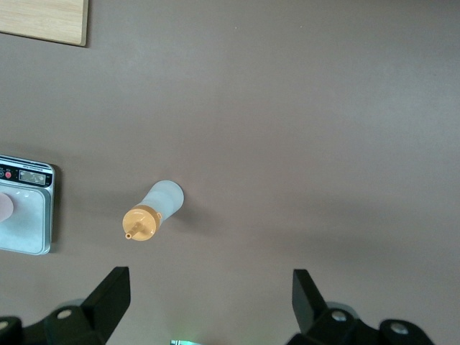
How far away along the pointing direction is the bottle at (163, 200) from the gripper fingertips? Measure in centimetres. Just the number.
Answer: 32.5
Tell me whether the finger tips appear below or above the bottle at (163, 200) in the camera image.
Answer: below
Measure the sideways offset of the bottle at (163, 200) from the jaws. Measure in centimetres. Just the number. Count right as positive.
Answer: -10.6
